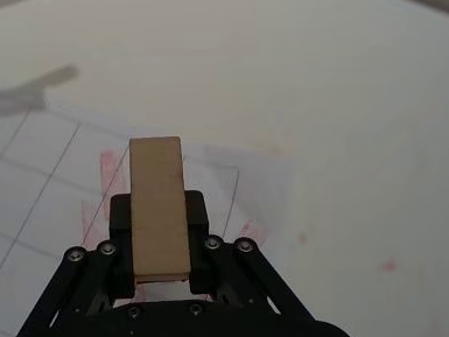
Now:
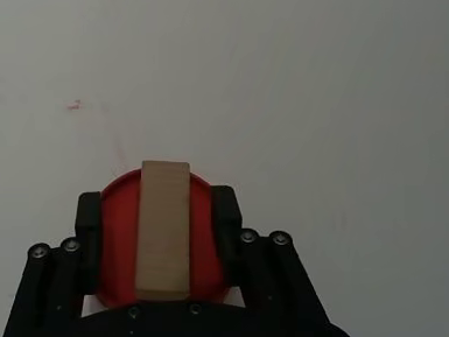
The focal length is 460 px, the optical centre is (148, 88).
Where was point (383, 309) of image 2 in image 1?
out of view
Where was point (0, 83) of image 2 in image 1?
[316, 218]
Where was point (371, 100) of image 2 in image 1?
out of view
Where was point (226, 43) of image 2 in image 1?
out of view
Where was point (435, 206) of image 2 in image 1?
out of view
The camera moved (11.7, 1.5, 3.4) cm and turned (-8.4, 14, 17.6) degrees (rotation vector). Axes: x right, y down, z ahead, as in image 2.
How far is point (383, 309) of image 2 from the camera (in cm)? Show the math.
Match in image 1: out of view, so can't triangulate
Depth: about 20.0 cm
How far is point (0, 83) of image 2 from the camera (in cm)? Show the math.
Match in image 1: (316, 218)
Lens distortion: small
Without the rotation = (316, 218) rotated by (8.4, -14, -17.6) degrees = (214, 107)
Disparity in x = 214 - 0 = 214 px
Pixels from centre = 214 - 148 = 66 px
Depth = (focal length * move right - pixels from centre * move ahead) / disparity = (460 * 11.7 - 66 * 3.4) / 214 = (5382 - 224.4) / 214 = 5157.6 / 214 = 24.1 cm
